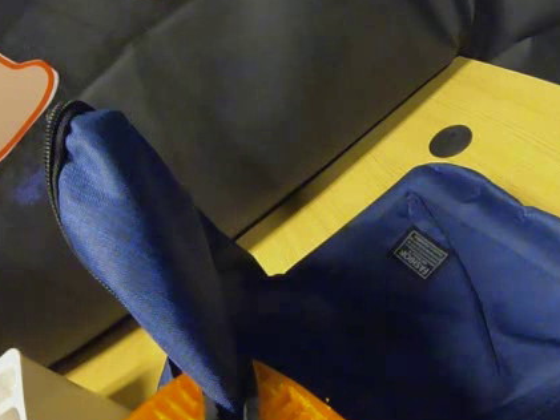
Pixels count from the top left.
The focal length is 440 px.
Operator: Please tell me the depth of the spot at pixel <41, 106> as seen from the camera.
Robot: 32.8 centimeters
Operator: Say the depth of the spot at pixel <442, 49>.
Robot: 47.2 centimeters
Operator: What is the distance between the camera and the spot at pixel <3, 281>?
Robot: 39.4 centimeters
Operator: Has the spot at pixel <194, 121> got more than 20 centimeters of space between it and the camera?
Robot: yes
